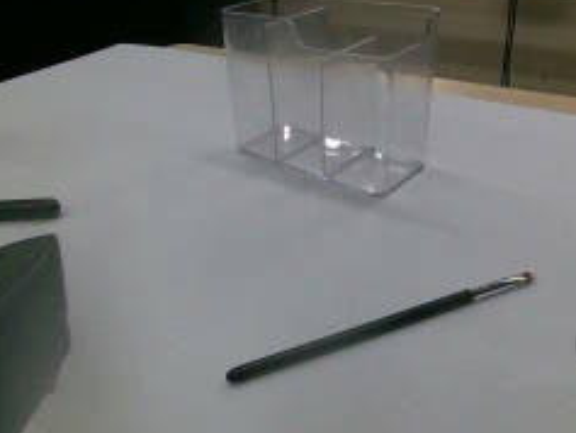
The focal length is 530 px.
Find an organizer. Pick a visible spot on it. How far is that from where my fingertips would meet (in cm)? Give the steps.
Where the fingertips would meet: pixel (315, 248), depth ≈ 11.2 cm
Organizer: pixel (329, 57), depth ≈ 29.6 cm
Ahead = object depth − fingertip depth = 29.6 − 11.2 = 18.4 cm
Right of the fingertips ≈ 2.2 cm
Down from the fingertips ≈ -9.6 cm
Total distance = √(ahead² + right² + down²) = √(18.4² + 2.2² + (-9.6)²) = 20.9 cm
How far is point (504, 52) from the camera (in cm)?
141.8
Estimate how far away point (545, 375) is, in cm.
19.9
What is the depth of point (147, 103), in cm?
49.5
